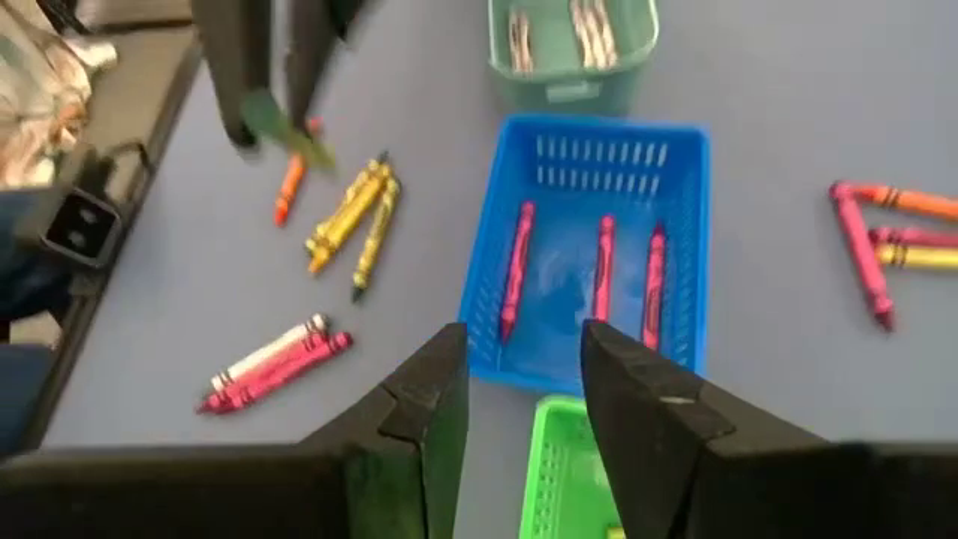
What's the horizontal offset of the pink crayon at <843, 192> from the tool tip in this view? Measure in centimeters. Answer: Right by 20.4 centimeters
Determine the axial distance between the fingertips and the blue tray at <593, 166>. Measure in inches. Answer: 7.9 inches
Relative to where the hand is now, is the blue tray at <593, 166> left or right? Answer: Right
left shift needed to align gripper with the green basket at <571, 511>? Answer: No
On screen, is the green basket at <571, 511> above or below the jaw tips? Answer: Below
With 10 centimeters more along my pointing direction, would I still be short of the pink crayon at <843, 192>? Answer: Yes
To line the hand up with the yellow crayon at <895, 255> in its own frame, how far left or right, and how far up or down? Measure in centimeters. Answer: Right by 22.0 centimeters, down by 3.1 centimeters
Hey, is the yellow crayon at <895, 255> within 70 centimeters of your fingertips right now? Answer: Yes
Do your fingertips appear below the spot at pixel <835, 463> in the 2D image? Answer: No
